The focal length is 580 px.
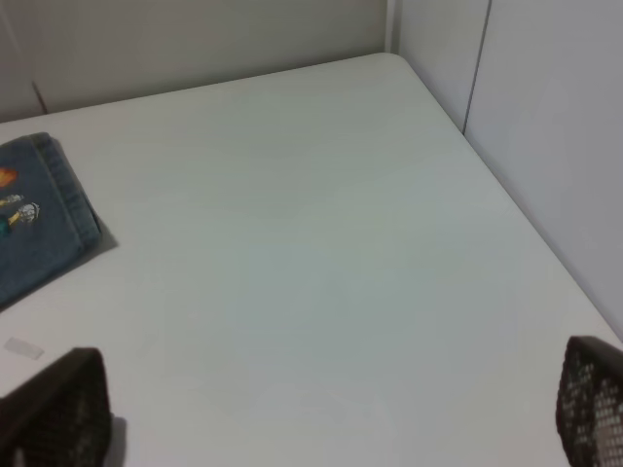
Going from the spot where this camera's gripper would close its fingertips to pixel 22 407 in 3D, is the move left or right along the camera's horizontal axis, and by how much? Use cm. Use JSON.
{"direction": "left", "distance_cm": 4.9}

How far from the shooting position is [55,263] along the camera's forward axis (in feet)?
1.63

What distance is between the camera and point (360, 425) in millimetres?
389

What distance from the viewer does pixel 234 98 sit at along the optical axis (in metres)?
0.67

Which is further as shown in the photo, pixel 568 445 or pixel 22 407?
pixel 568 445

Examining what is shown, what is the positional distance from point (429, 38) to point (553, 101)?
266 millimetres

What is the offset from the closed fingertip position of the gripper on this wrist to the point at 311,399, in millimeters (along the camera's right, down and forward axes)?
(-4, 80, 284)

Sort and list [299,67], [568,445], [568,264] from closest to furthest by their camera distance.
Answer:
[568,445] < [568,264] < [299,67]

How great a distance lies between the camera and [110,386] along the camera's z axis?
1.369 ft

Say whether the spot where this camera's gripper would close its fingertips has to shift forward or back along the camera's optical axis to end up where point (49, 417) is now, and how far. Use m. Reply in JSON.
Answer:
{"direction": "back", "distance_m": 0.028}

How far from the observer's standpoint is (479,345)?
42.8cm

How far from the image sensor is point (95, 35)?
68.0 centimetres

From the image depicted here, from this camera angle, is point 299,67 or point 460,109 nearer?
point 460,109

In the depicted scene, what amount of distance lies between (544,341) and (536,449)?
0.274 ft

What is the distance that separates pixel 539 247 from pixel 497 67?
17.8 centimetres

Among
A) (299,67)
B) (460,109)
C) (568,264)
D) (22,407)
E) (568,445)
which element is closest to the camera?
(22,407)

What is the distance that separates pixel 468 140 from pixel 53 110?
0.50 meters

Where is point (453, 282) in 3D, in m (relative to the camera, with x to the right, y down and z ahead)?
(0.115, 0.036, 0.469)

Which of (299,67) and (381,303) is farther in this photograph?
(299,67)

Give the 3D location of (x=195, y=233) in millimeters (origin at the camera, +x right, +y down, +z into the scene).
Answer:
(-102, -3, 520)

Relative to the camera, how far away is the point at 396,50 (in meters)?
0.81

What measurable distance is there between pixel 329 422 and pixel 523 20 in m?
0.36

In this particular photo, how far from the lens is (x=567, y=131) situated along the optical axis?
1.512 feet

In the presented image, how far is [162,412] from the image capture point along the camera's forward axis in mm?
402

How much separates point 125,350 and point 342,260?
0.18 meters

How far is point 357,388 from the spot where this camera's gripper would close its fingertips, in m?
0.30

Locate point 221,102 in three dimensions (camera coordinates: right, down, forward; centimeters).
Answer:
(-10.0, -15.3, 66.7)
